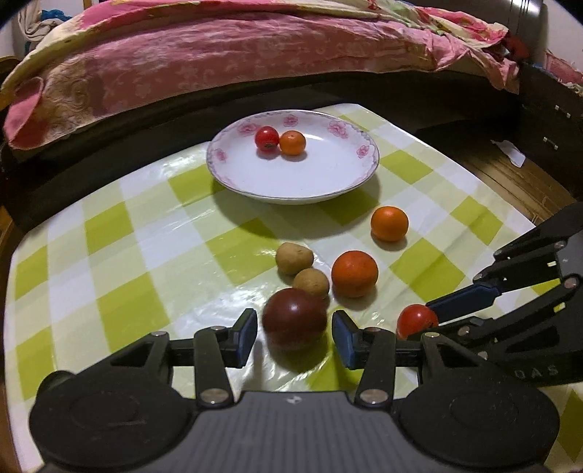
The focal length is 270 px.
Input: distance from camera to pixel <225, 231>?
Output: ~24.0 cm
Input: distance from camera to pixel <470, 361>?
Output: ~6.8 cm
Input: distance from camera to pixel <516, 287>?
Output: ~12.7 cm
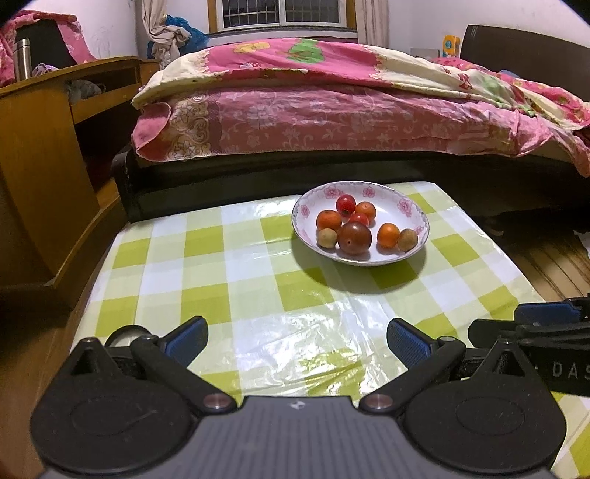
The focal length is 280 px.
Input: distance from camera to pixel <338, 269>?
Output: ~32.8 cm
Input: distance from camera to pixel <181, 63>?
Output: ~41.1 cm
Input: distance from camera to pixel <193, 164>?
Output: ~39.7 cm
